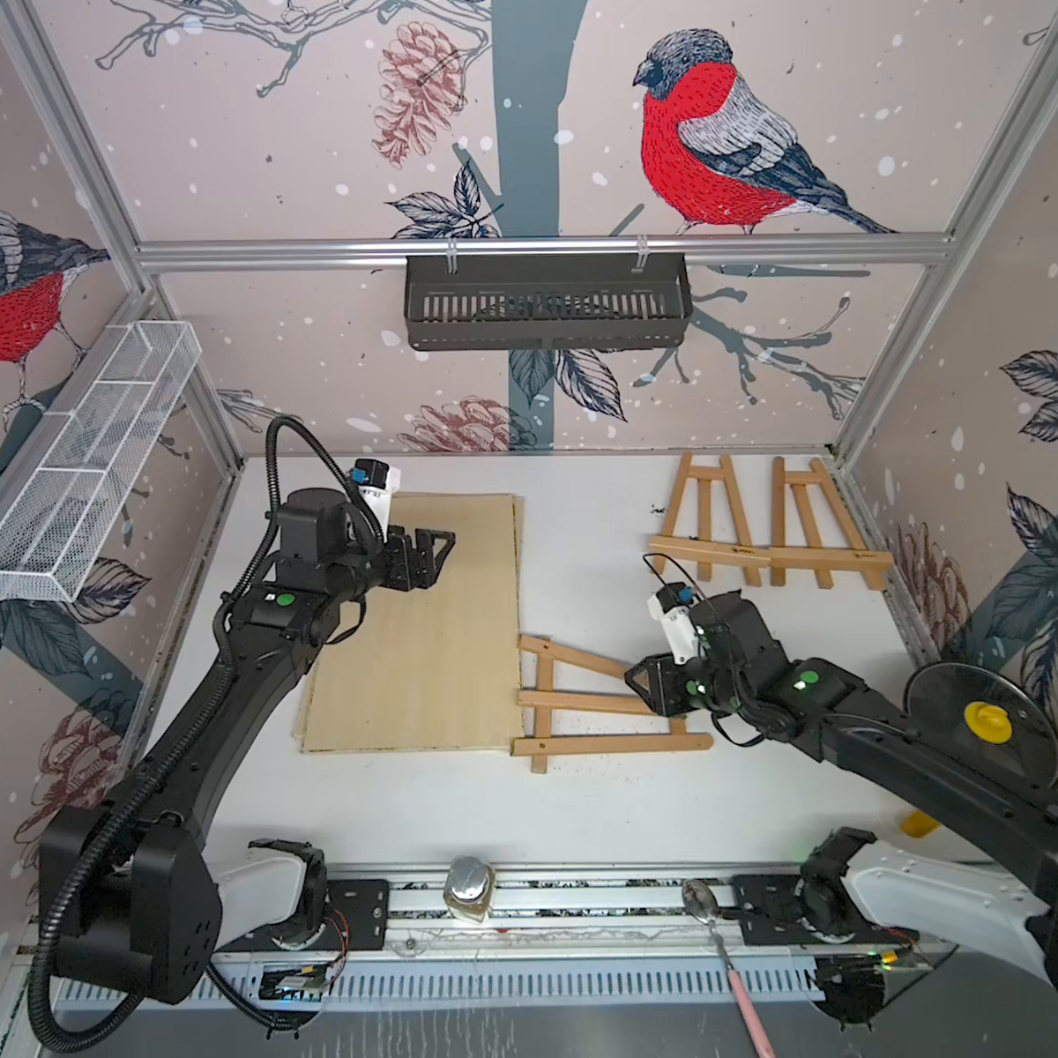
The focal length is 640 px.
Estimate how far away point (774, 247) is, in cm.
92.6
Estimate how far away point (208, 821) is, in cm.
45.0
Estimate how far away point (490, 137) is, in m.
0.86
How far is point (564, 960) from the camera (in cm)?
72.2
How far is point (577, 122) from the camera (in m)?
0.85
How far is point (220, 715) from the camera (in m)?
0.48
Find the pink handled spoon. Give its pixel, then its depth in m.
(698, 897), 0.775 m
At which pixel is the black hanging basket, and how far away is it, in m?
(641, 301), 0.953 m
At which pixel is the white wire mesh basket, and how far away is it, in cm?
(49, 537), 71.7 cm
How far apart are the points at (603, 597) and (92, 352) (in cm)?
81.2
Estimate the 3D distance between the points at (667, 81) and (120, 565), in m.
1.00
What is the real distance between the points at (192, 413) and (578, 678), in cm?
81.5
